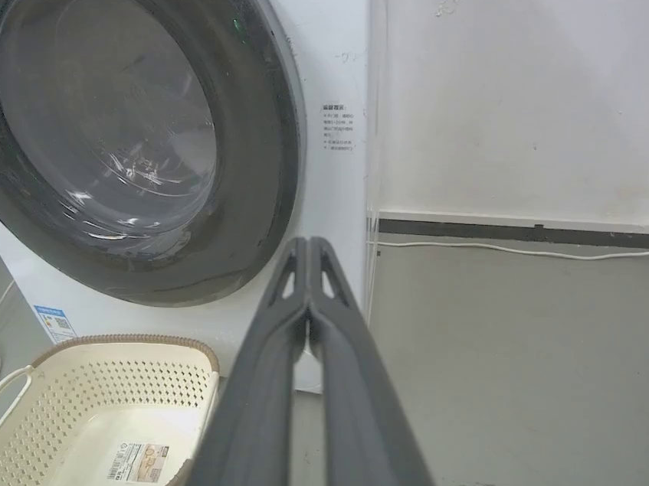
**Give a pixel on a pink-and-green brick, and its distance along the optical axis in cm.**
Not visible

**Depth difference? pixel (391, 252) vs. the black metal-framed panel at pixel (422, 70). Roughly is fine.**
Not in the image

**is pixel (536, 310) more distant from the lens than pixel (8, 197)**
Yes

**Estimate how far the machine at pixel (334, 200) lies from pixel (129, 125) in the physical scene. Roughly is fine.**
28 centimeters

